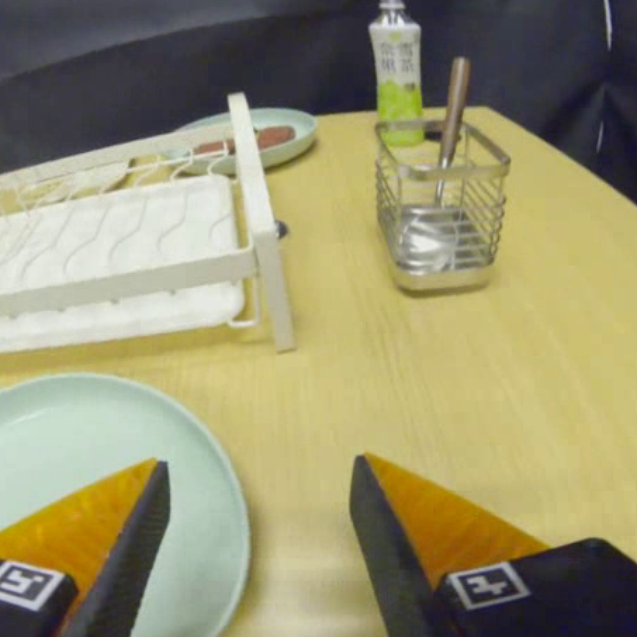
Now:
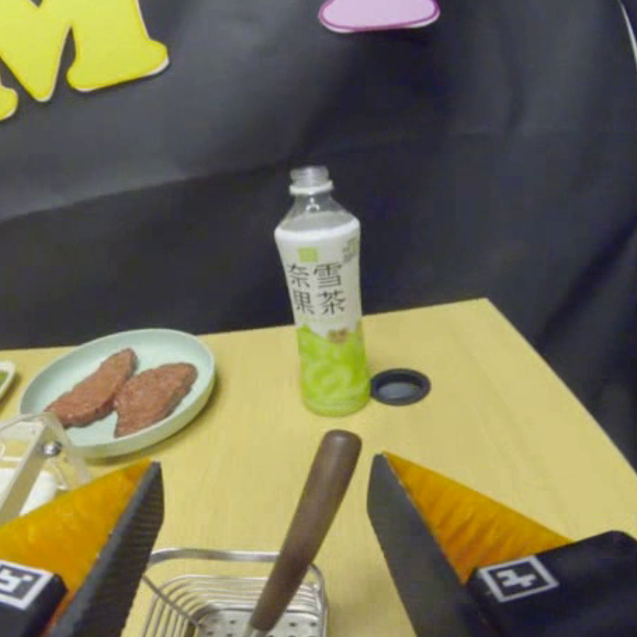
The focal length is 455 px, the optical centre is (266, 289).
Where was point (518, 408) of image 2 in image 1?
[520, 153]
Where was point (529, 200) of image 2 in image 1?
[513, 56]
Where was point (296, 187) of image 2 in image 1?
[385, 7]
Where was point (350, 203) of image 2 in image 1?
hidden
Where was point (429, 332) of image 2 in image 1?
hidden
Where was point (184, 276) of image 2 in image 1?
[258, 91]
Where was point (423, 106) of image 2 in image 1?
out of view
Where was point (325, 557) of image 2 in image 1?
[431, 201]
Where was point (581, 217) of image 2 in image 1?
[552, 74]
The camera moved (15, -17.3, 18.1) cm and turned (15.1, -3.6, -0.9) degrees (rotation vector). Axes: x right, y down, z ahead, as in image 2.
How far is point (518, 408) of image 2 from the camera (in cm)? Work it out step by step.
In image 1: (520, 153)
Lens distortion: too large to triangulate
Estimated depth ≈ 31.4 cm
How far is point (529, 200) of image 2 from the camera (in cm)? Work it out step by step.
In image 1: (513, 56)
Lens distortion: too large to triangulate
Estimated depth ≈ 54.6 cm
